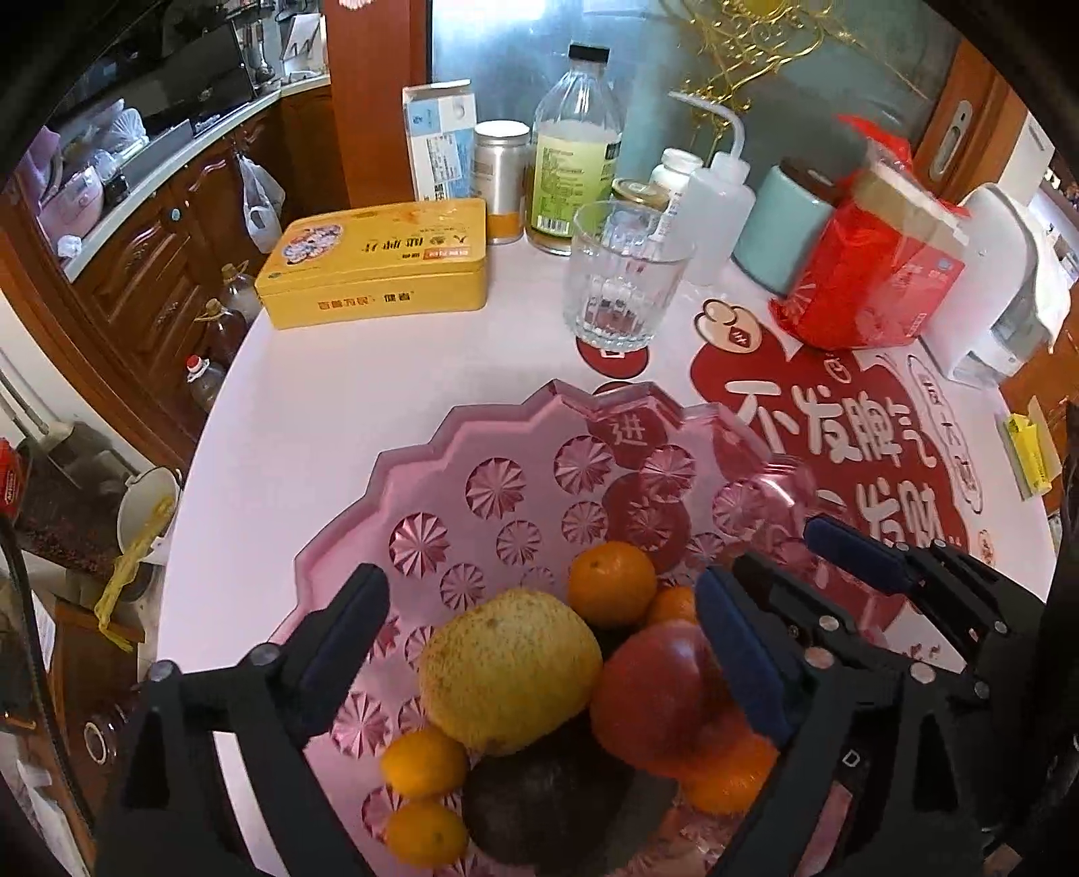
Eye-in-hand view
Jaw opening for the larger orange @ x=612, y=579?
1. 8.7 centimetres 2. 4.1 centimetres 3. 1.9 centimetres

2

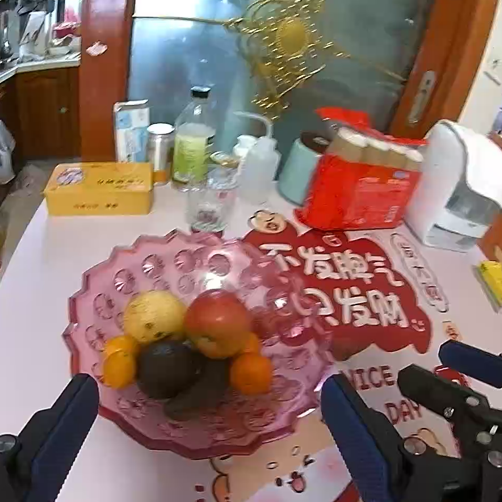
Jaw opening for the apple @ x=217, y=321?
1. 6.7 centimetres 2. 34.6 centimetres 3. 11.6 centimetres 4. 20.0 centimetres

1

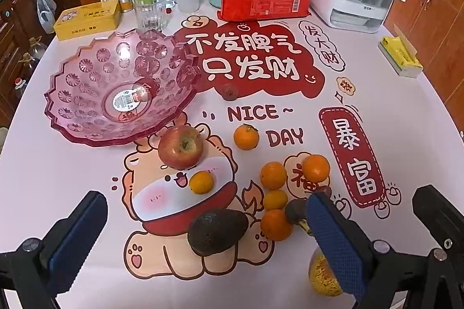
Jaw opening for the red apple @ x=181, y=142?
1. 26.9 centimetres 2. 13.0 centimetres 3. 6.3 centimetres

3

